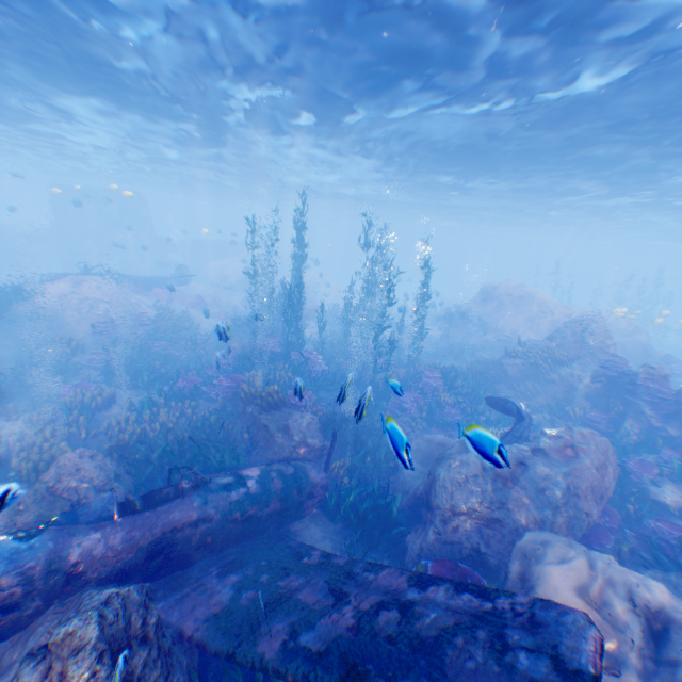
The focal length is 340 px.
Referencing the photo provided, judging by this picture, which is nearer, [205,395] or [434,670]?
[434,670]

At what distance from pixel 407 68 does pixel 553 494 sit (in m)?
13.9

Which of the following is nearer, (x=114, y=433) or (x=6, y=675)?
(x=6, y=675)

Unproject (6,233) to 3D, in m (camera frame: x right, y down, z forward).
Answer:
(-34.07, -10.92, 34.78)

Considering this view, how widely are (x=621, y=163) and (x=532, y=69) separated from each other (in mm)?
12166

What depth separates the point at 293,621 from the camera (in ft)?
15.6

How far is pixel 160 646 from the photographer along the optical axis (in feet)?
13.4

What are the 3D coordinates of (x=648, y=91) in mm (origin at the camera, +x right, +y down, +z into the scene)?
(10565, -8588, 11719)

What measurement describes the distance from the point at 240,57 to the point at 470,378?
639 inches

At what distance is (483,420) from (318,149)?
750 inches

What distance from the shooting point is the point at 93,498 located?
5.53m

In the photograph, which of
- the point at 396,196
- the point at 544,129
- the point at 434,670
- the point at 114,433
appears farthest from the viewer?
the point at 396,196

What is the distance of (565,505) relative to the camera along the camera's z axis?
25.7 ft

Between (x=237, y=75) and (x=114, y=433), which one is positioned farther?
(x=237, y=75)

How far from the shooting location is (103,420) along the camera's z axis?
1159 cm

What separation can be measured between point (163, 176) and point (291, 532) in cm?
4119

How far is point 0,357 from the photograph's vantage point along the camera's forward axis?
14.2 m

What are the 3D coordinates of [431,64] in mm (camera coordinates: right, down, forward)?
(3026, -9294, 11461)

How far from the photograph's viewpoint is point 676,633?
4746 millimetres

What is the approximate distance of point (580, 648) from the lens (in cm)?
341

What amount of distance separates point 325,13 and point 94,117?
18359 millimetres

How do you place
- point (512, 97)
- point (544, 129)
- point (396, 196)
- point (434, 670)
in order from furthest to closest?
1. point (396, 196)
2. point (544, 129)
3. point (512, 97)
4. point (434, 670)

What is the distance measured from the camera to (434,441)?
11.1 metres
